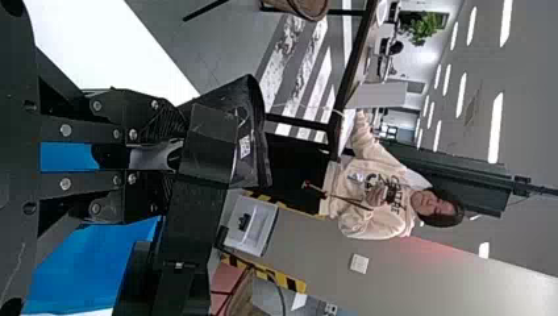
- What is the distance between the surface at (229, 274) and the surface at (508, 94), measured point to point (m)?
- ~4.73 metres
- Measure how far the surface at (294, 57) and the surface at (333, 65) are from each other. (in m)
- ~2.10 metres
- Is the surface at (294, 57) or the surface at (229, 274) the nearer one?
- The surface at (229, 274)
- What distance is there between the surface at (370, 220) and the surface at (459, 194) (m)?
- ~0.60 metres
- distance from camera to the surface at (249, 233) (m)?
- ~2.47 metres
- What's the range from the camera to the surface at (459, 194) (m)?
- ~1.65 metres
- i need the depth for the surface at (508, 94)
(in m)
- ~4.27 metres
